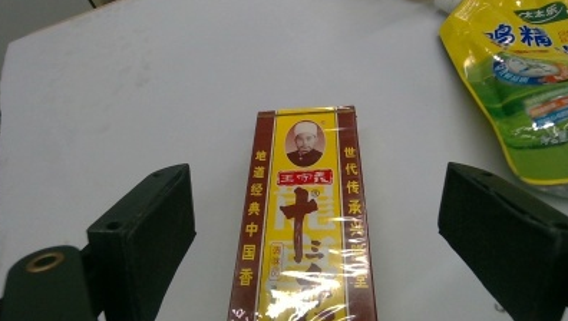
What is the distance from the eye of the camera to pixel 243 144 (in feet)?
0.690

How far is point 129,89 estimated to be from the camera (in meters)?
0.265

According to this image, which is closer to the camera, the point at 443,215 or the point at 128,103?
the point at 443,215

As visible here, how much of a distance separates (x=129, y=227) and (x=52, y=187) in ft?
0.638

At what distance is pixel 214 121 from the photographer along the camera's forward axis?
227 millimetres

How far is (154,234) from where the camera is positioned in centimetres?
7.3

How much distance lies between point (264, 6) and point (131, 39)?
14.0 centimetres

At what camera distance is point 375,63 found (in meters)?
0.240

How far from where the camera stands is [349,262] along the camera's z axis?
0.130 m

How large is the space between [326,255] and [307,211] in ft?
0.075

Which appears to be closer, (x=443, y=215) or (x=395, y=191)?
(x=443, y=215)

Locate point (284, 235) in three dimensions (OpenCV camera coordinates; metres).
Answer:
(0.000, 0.034, 0.141)

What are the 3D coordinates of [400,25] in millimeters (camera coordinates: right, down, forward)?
(99, -115, 265)

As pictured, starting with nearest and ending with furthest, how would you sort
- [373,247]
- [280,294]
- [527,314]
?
[527,314]
[280,294]
[373,247]

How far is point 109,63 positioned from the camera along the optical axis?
0.294 meters

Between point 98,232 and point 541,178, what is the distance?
0.175 metres

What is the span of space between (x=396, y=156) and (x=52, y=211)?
22.0cm

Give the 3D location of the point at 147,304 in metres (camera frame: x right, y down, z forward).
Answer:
(-0.031, 0.033, 0.070)

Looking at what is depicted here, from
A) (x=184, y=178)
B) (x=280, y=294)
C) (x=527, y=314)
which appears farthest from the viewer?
(x=280, y=294)

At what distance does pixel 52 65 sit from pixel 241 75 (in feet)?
0.673

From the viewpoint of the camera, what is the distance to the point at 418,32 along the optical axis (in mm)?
255

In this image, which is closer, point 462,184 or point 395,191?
point 462,184

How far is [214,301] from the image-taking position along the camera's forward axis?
152 millimetres
